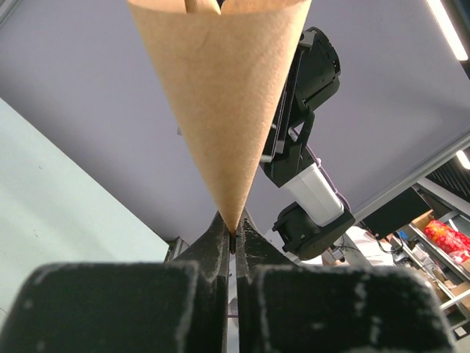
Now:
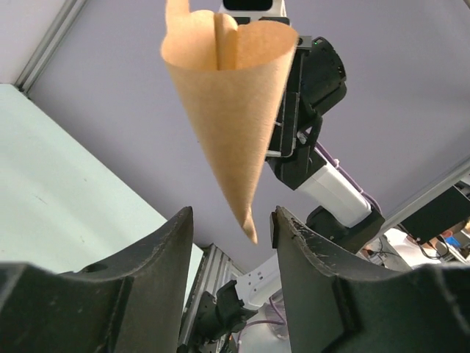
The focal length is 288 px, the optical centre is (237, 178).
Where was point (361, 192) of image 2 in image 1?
[336, 192]
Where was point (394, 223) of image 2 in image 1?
[357, 221]
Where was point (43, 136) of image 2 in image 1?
out of view
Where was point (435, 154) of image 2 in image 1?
[397, 155]
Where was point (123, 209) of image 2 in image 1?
[82, 201]
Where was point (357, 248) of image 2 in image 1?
[326, 246]
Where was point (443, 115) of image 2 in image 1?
[406, 119]
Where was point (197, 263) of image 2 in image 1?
[163, 257]
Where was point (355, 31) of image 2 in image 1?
[331, 30]
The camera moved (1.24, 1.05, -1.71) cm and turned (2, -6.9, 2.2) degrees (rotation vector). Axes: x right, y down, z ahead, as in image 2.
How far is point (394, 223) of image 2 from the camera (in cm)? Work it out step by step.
In image 1: (357, 221)
Lens distortion: small
With the camera's turn undone = (357, 221) rotated by (-2, 6.9, -2.2) degrees = (403, 229)
Parallax in x = 403 - 394 = 9 px, too small to triangulate
Depth ≈ 85.8 cm
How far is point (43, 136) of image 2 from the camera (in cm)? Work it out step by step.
In image 1: out of view, so can't triangulate
Depth ≈ 71.9 cm
